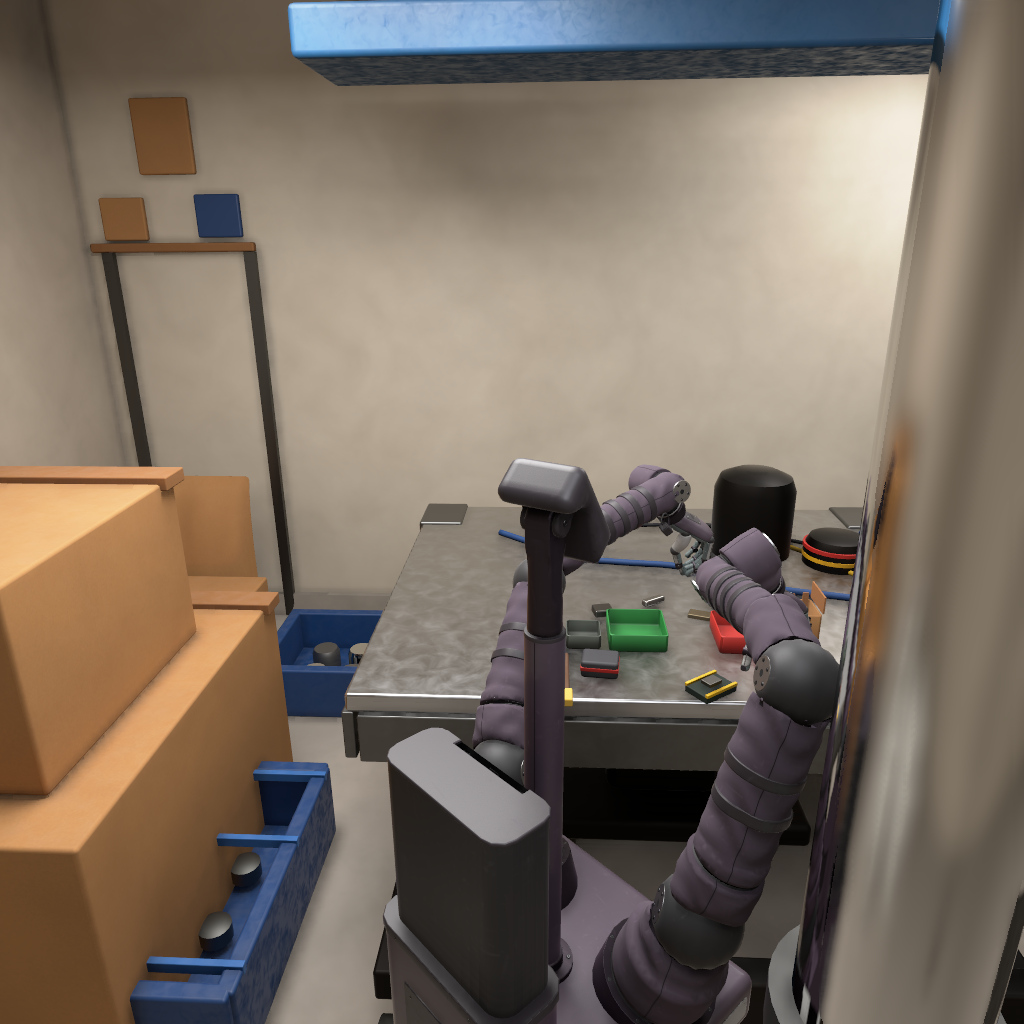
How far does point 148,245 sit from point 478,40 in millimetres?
2011

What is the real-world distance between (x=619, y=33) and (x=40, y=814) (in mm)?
2398

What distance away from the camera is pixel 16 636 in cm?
158.5

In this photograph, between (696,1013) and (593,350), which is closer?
(696,1013)

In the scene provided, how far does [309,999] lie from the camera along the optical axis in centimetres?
201.9

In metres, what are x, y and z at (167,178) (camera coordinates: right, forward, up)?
(-1.505, 3.402, 1.457)

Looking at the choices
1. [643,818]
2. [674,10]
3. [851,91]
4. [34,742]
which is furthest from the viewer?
[851,91]

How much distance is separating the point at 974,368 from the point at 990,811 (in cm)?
36.0

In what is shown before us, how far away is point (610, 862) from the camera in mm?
2449

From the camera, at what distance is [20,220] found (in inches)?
121.41

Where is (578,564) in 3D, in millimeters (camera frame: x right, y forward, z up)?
(126, 1473, -99)

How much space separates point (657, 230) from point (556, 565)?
9.249 ft

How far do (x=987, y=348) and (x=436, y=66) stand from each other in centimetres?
225.1

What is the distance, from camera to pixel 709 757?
1817mm

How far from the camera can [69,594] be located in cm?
175.8

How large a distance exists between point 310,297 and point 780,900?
3.00 m

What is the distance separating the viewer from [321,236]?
344.9 cm

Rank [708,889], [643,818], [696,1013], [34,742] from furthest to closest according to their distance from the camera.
[643,818] > [34,742] > [696,1013] > [708,889]

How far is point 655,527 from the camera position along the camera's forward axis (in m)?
2.84

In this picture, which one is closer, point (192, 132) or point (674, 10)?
point (674, 10)

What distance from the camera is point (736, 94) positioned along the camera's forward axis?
3.18m

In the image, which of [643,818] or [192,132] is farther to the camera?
[192,132]

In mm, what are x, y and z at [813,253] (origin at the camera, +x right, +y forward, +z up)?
(1302, 3364, 1116)
